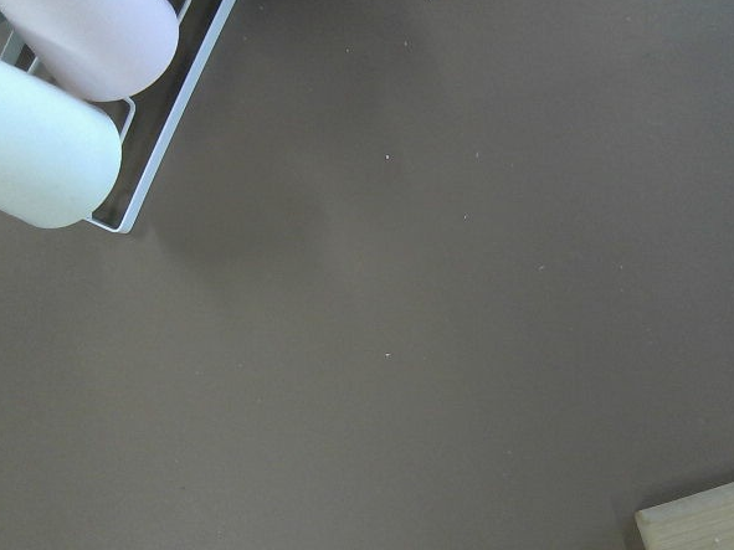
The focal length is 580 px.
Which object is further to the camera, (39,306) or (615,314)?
(39,306)

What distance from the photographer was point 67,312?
40.5 cm

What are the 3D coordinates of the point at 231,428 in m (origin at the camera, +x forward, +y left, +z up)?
(0.397, 0.093, -0.106)

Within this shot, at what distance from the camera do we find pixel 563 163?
382 mm

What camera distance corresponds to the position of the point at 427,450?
38.8 cm

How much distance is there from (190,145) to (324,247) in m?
0.117

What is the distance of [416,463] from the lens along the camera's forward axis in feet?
1.274

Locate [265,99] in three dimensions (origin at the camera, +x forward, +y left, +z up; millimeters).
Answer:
(395, 70, 120)

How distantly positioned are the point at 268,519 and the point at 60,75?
0.992ft

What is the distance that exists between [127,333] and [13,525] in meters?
0.161

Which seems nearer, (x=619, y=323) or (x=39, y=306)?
(x=619, y=323)

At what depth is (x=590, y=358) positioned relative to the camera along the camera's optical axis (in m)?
0.381

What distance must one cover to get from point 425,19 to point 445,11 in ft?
0.046

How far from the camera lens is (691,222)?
1.236 ft

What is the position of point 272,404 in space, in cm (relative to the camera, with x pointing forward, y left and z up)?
(39.5, 6.5, -8.8)

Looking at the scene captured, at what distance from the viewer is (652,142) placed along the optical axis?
0.378 m

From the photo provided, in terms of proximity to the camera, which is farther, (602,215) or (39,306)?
(39,306)

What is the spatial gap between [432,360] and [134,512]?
23.3 cm

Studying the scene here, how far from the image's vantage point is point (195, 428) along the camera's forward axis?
39.8 cm

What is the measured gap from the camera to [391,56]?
1.278 feet

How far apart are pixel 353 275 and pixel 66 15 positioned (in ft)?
0.712
